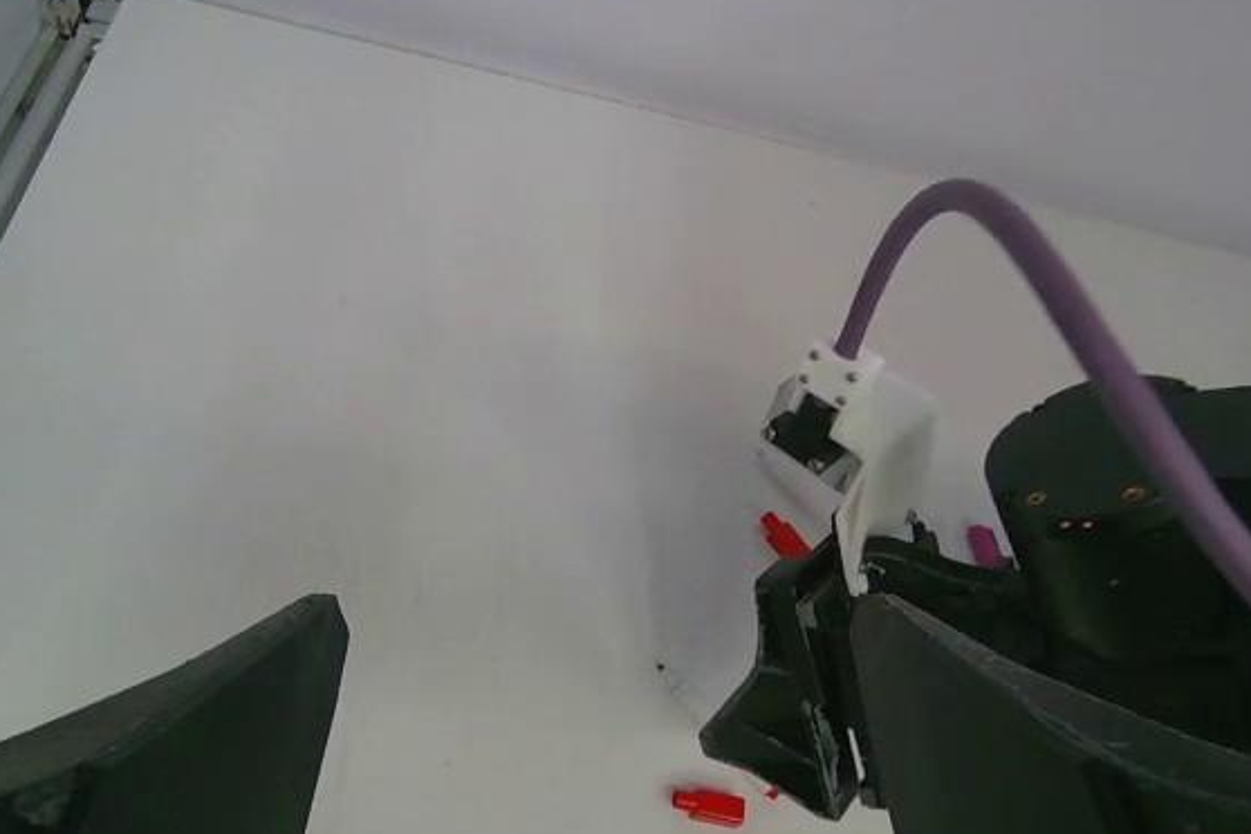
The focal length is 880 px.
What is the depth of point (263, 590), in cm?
41.8
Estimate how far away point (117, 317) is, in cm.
47.2
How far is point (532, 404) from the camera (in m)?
0.514
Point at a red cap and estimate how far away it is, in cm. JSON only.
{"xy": [716, 808], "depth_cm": 41.2}
